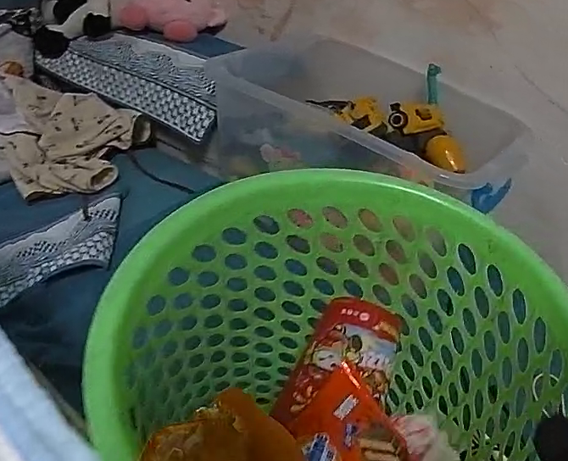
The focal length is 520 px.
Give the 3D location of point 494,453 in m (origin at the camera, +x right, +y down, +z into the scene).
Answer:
(0.145, 0.140, 0.306)

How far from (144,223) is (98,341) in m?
0.629

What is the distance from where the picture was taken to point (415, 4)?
32.25 inches

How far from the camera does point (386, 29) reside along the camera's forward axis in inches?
34.45

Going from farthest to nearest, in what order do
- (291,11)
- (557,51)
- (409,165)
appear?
(291,11), (557,51), (409,165)

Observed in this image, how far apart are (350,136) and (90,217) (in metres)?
0.429

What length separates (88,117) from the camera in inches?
37.64

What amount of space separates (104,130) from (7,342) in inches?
30.50

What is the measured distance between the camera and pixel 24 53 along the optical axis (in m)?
1.034

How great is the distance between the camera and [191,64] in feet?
3.065

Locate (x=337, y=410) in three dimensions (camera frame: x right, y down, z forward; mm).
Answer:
(31, 98, 276)

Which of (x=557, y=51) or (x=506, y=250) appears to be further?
(x=557, y=51)

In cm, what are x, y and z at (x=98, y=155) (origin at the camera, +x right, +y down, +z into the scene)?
(-34.4, -15.4, 94.9)

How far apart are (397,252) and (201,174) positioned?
0.663 meters

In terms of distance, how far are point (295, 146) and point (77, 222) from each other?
1.174 feet

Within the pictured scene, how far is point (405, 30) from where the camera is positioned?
85.3cm

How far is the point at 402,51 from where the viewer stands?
874 millimetres

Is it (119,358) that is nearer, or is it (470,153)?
(119,358)

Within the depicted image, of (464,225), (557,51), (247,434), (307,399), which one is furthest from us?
(557,51)

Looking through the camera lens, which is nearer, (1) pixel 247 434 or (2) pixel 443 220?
(1) pixel 247 434

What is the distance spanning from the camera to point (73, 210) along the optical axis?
824 millimetres

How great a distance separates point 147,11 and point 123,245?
55.0 centimetres

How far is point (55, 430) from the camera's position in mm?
210
